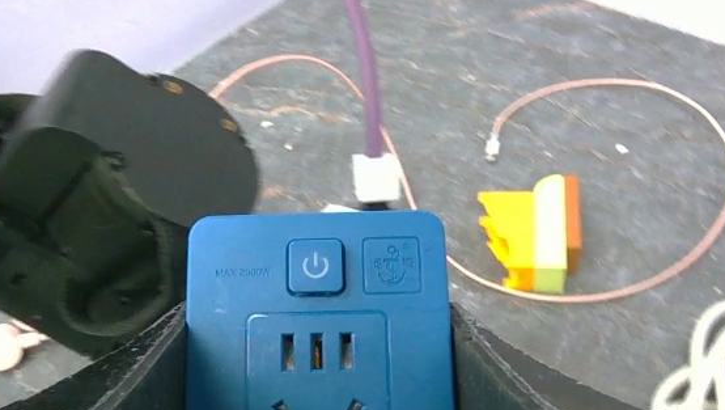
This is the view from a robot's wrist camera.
Q: how far behind pixel <687, 363>, depth-wise, is pixel <698, 140> in mm? Tell me briefly.
A: About 109 millimetres further away.
Q: Along the viewing direction, how far away is pixel <607, 191> in mm? Tell me briefly.
A: 435 millimetres, roughly.
Q: distance between pixel <707, 148> and pixel <607, 191> in mm? Tell me briefly.
A: Looks like 83 millimetres.
Q: Compute the depth of pixel <329, 172> in camera coordinates. Answer in mm. Tell me briefly.
A: About 513 millimetres.
Q: Between pixel <712, 201> and pixel <707, 91>, what's closest to the camera? Tell me briefly.
A: Going with pixel <712, 201>.
